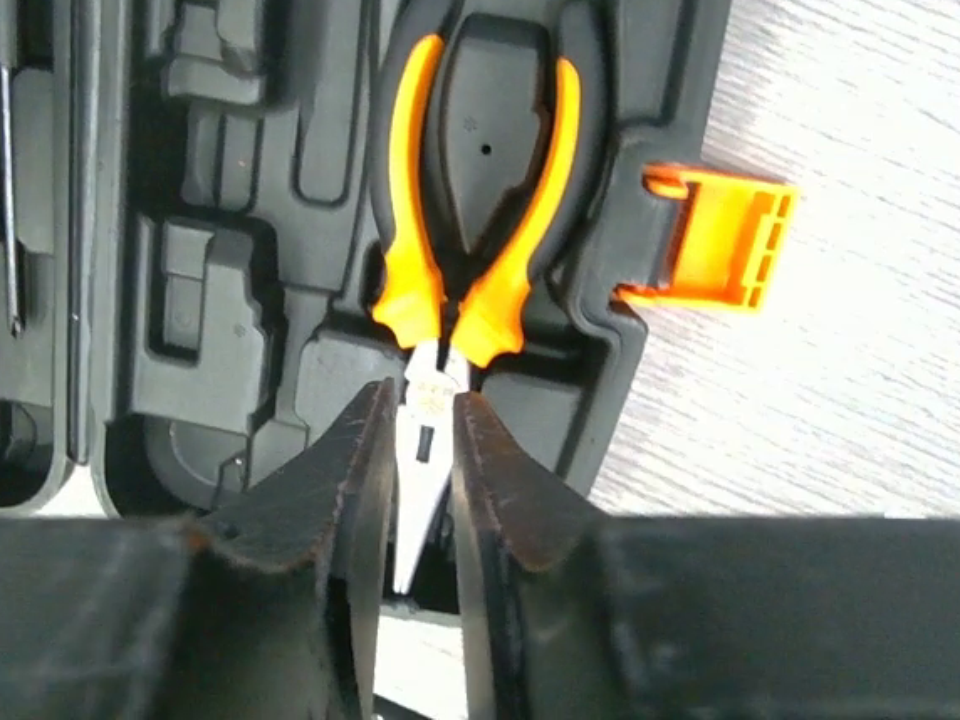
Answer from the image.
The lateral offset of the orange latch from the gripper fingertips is 0.09 m right.
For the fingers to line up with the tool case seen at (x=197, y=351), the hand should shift 0.07 m left.
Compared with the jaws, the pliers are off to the right.
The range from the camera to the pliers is 0.19 m.
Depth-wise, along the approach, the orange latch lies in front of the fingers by 0.07 m.
